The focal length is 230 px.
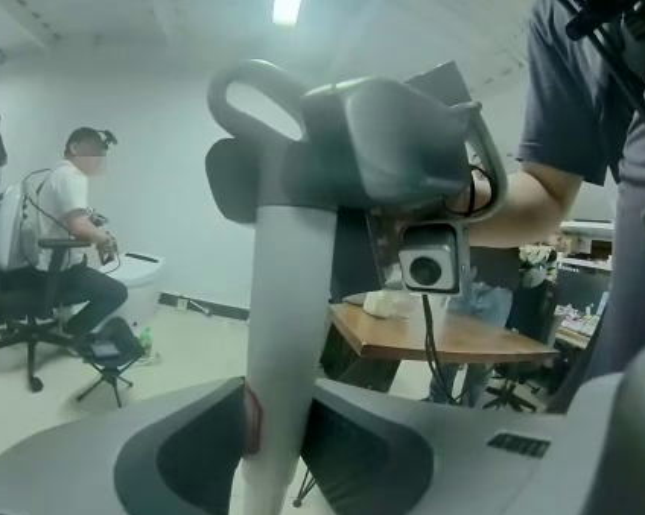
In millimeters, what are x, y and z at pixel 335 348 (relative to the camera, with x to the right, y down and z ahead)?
(109, 663, 1632)

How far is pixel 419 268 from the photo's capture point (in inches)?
5.30

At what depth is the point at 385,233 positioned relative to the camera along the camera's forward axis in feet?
0.47

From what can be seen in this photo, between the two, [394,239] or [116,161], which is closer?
[394,239]

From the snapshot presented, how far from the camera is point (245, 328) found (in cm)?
200.8

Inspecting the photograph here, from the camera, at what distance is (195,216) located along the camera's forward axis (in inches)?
75.86

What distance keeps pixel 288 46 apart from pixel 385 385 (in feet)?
10.72

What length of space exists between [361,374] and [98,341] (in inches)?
59.83

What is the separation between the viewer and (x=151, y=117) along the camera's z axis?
1.65m

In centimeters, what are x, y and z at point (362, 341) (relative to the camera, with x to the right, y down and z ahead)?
(9.2, 18.1, 49.3)

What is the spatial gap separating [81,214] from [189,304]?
57.82 inches

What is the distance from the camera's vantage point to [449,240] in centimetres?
12.1

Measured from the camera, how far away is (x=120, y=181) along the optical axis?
162.7 centimetres

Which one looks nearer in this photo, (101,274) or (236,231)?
(101,274)

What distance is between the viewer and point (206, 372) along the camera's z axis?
1.22 meters

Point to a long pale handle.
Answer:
(279, 289)

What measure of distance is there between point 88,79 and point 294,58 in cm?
237.9

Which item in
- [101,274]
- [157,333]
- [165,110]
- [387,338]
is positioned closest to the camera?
[387,338]
